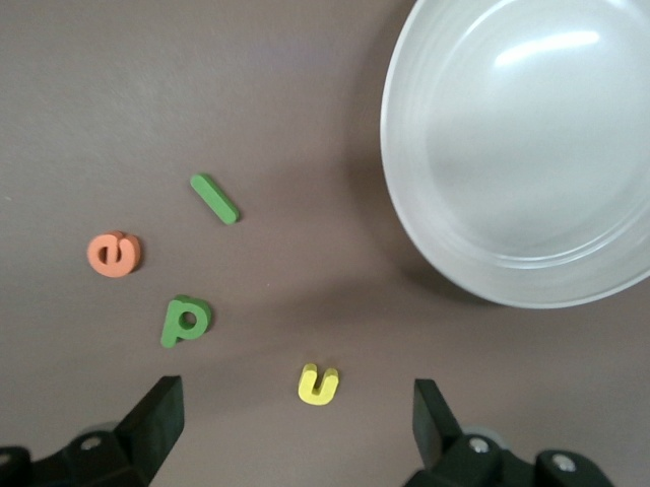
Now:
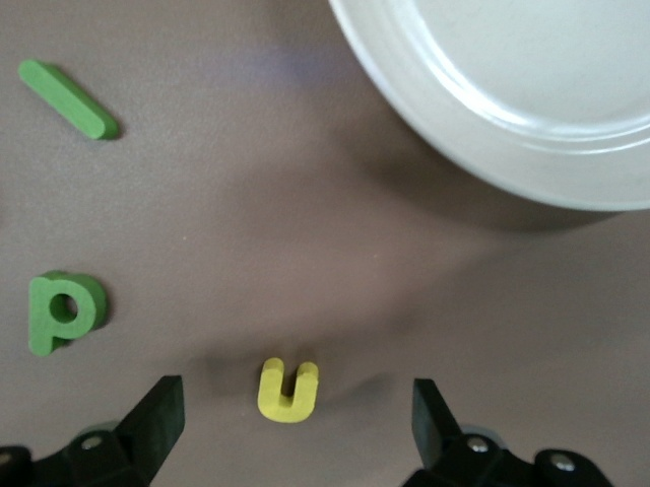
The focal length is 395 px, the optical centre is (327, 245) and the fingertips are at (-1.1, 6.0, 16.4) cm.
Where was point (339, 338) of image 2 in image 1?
[354, 355]
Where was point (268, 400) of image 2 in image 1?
[305, 389]
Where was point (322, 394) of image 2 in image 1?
[339, 388]
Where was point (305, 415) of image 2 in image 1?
[327, 401]
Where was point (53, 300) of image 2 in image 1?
[181, 315]
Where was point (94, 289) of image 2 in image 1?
[207, 311]
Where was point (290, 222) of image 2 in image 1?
[334, 282]
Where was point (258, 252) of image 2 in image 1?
[311, 297]
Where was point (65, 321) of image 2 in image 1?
[186, 328]
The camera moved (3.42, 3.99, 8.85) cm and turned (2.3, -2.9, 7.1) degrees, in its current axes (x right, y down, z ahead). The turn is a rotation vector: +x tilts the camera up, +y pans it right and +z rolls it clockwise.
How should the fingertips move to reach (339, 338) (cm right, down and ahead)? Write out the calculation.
Match in image 1: (354, 355)
Lens distortion: small
With the camera's turn undone = (354, 355) rotated by (-2.3, 2.9, -7.1) degrees = (389, 367)
Disparity in x = 389 - 339 = 50 px
Pixels from centre = 389 - 327 = 62 px
Depth = (focal length · move right - pixels from centre · move ahead) / disparity = (395 · 3.42 - 62 · 8.85) / 50 = (1350.9 - 548.7) / 50 = 802.2 / 50 = 16.0 cm
Right of the camera = (x - centre x) · depth / focal length = (339 - 327) · 16.0 / 395 = 0.5 cm
Down from the camera = (y - centre y) · depth / focal length = (338 - 245) · 16.0 / 395 = 3.8 cm
Offset = (right, down, depth) - fingertips = (0.5, 3.8, 16.0) - (-1.1, 6.0, 16.4) = (1.6, -2.2, -0.4) cm
Between the fingers? no
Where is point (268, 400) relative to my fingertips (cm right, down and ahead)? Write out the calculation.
Match in image 1: (305, 389)
Lens distortion: small
With the camera's turn undone = (305, 389) rotated by (-2.3, 2.9, -7.1) degrees = (344, 408)
Disparity in x = 344 - 268 = 76 px
Pixels from centre = 344 - 327 = 17 px
Depth = (focal length · move right - pixels from centre · move ahead) / disparity = (395 · 3.42 - 17 · 8.85) / 76 = (1350.9 - 150.45) / 76 = 1200.45 / 76 = 15.8 cm
Right of the camera = (x - centre x) · depth / focal length = (268 - 327) · 15.8 / 395 = -2.4 cm
Down from the camera = (y - centre y) · depth / focal length = (400 - 245) · 15.8 / 395 = 6.2 cm
Offset = (right, down, depth) - fingertips = (-2.4, 6.2, 15.8) - (-1.1, 6.0, 16.4) = (-1.3, 0.2, -0.6) cm
Between the fingers? yes
